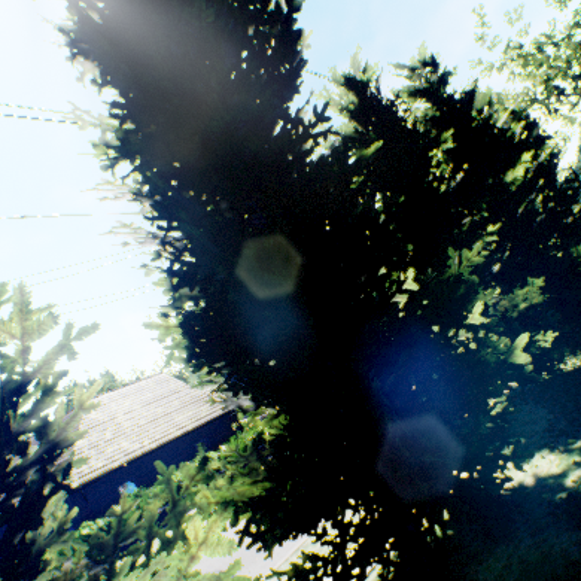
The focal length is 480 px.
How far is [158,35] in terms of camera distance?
702 cm

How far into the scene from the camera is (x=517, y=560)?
17.3ft

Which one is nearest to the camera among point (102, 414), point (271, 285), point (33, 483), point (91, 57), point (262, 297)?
point (33, 483)

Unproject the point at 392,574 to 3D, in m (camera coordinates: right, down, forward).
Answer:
(1.62, 4.49, 6.94)

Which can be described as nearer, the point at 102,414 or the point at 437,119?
the point at 437,119

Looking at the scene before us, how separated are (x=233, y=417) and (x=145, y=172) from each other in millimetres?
26907

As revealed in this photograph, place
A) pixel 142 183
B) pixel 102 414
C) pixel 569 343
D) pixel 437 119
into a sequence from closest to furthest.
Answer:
1. pixel 142 183
2. pixel 569 343
3. pixel 437 119
4. pixel 102 414

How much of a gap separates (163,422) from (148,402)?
2.53 m

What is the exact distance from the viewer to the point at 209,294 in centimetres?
769

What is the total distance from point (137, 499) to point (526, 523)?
508cm

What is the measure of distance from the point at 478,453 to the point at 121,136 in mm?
6197

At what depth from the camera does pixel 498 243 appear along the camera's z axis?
15.5 metres

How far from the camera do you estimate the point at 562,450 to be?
23.6 ft

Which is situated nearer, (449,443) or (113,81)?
(449,443)

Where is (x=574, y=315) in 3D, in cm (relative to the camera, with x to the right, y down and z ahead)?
(889, 77, 1416)

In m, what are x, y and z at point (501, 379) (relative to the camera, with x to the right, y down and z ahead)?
(2.87, 1.20, 6.13)

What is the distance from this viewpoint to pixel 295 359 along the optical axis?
6698mm

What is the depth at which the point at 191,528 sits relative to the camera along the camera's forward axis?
3092 millimetres

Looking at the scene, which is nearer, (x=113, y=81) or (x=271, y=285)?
(x=271, y=285)

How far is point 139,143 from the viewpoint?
7.13 m

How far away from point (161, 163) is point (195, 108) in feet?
3.26

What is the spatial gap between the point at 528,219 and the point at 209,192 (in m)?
12.3

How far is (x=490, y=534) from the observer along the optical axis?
619 centimetres
